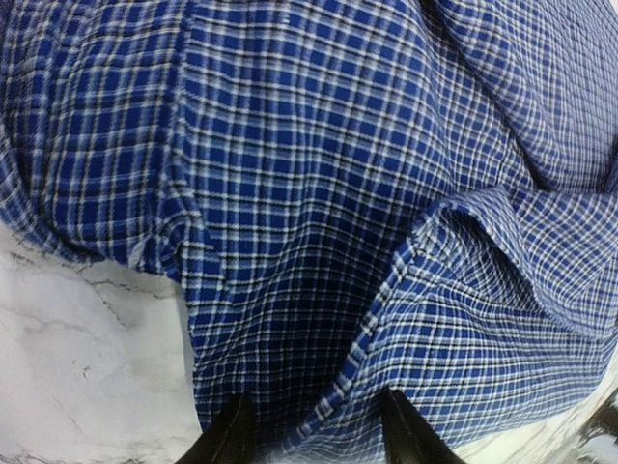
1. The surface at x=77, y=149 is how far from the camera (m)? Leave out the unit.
0.060
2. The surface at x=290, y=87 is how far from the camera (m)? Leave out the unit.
0.076
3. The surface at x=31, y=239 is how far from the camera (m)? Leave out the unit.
0.058
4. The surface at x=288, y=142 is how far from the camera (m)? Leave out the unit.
0.080
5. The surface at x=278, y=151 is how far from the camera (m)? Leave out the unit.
0.080
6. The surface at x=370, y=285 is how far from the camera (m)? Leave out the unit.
0.097
